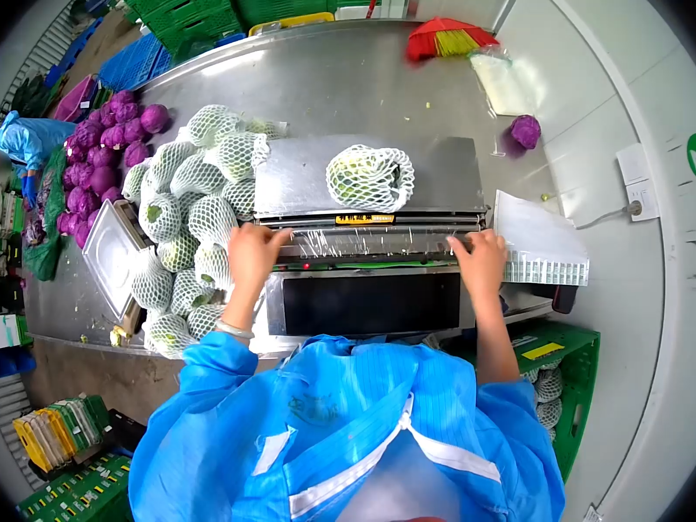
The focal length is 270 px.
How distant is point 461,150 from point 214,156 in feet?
1.84

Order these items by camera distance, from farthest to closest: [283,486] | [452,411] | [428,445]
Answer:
[452,411], [428,445], [283,486]

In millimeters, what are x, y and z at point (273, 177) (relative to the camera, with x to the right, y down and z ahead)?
(-154, -174, 522)

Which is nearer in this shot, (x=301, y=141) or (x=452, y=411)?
(x=452, y=411)

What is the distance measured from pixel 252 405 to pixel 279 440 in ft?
0.26

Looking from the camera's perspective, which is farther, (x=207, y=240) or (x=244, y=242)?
(x=207, y=240)

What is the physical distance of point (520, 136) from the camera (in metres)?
0.63

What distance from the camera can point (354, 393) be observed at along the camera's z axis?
8.29 inches

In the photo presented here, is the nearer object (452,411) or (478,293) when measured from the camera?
(452,411)

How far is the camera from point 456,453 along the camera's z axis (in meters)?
0.14

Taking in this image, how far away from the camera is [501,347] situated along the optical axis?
14.52 inches

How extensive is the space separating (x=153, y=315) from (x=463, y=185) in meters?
0.84

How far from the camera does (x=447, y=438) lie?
0.16m

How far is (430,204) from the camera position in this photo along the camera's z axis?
1.689 feet

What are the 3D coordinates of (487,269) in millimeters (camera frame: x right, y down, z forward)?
(235, 13, 406)

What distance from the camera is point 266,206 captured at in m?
0.52

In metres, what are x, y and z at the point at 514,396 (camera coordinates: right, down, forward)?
(0.255, 0.204, 0.310)

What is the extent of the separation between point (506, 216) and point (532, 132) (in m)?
0.29

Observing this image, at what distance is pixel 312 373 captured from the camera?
0.28m

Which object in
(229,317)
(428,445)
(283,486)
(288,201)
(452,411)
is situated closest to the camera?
(283,486)

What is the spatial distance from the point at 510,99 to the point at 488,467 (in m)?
1.00

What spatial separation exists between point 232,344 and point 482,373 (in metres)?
0.42

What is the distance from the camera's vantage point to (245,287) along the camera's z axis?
408mm
